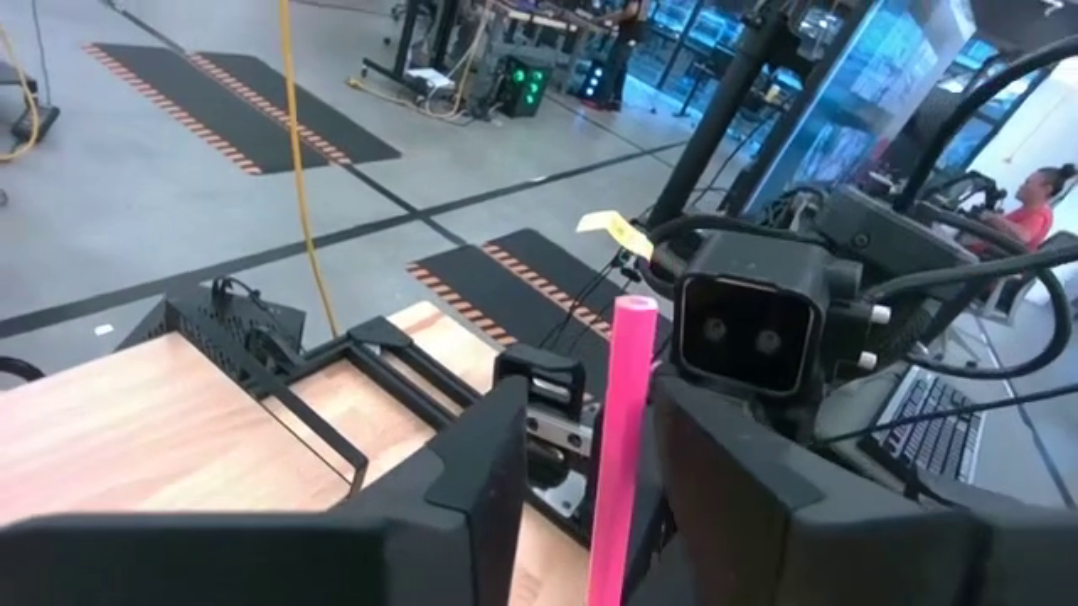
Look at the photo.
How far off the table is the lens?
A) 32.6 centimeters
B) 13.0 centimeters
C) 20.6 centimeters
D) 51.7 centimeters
A) 32.6 centimeters

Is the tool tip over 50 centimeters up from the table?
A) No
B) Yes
A) No

